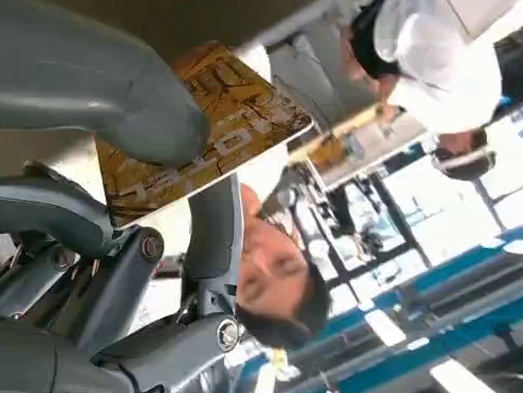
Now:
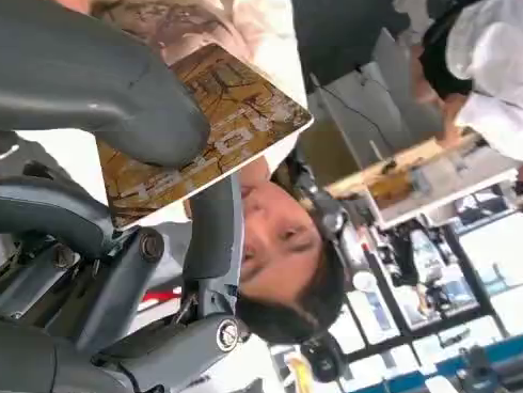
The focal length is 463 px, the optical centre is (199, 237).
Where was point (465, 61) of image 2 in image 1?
[391, 47]
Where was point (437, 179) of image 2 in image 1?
[368, 144]
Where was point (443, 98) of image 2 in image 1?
[374, 78]
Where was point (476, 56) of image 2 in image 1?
[400, 42]
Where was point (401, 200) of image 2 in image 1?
[338, 164]
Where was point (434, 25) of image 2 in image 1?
[362, 13]
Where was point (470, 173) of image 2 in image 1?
[396, 136]
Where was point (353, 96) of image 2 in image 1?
[288, 69]
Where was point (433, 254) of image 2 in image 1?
[366, 205]
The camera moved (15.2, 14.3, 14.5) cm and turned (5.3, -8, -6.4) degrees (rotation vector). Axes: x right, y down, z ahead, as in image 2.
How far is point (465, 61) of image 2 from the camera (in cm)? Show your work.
Match in image 1: (391, 47)
Lens distortion: small
Corrected for the turn = (391, 47) rotated by (-5.3, 8, 6.4) degrees = (483, 110)
Shift in y = 110 - 61 = 49 px
Pixels from centre = 110 - 237 = -127 px
Depth = (focal length × move down - pixels from centre × move ahead) / shift = (463 × 14.3 - (-127) × 14.5) / 49 = (6620.9 - (-1841.5)) / 49 = 8462.4 / 49 = 172.7 cm
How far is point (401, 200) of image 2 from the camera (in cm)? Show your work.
Match in image 1: (338, 164)
Lens distortion: small
Corrected for the turn = (338, 164) rotated by (-5.3, 8, 6.4) degrees = (416, 225)
Shift in y = 225 - 200 = 25 px
Pixels from centre = 225 - 237 = -12 px
Depth = (focal length × move down - pixels from centre × move ahead) / shift = (463 × 14.3 - (-12) × 14.5) / 25 = (6620.9 - (-174)) / 25 = 6794.9 / 25 = 271.8 cm
